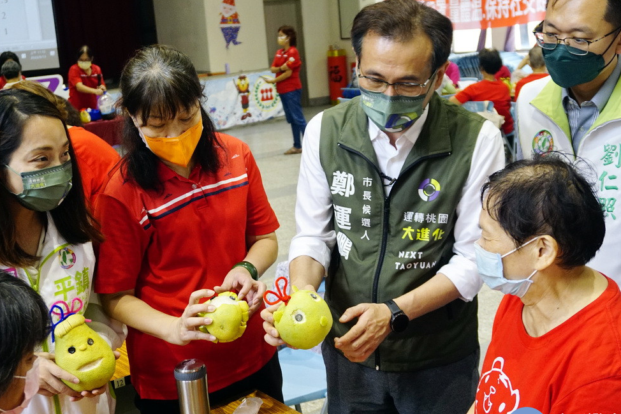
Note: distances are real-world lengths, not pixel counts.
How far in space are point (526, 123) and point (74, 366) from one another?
1397 mm

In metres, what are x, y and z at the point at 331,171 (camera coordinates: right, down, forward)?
(0.06, -0.09, 1.78)

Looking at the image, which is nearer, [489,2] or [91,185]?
[91,185]

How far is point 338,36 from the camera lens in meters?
14.4

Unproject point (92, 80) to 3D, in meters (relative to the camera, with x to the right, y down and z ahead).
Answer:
(-3.17, -1.84, 9.70)

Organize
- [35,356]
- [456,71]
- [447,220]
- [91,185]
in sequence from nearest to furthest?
1. [35,356]
2. [447,220]
3. [91,185]
4. [456,71]

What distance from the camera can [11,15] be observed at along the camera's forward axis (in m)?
7.83

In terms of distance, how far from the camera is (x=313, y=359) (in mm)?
2953

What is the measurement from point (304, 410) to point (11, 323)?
2308 mm

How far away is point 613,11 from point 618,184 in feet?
1.49

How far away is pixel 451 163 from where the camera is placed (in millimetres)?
1667

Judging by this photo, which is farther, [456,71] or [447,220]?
[456,71]

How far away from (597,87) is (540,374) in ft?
3.13

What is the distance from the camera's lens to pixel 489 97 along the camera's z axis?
635 cm

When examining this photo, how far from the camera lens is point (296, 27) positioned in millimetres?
14312

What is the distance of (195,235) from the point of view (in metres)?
1.75

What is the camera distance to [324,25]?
14379 millimetres

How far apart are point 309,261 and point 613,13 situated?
1037 mm

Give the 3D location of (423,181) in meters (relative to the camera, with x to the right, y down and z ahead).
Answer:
(0.29, -0.06, 1.68)

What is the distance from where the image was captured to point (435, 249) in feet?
5.51

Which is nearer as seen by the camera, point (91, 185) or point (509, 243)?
point (509, 243)

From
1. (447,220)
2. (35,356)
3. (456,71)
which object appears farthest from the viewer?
(456,71)

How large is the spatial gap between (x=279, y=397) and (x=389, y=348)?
454mm
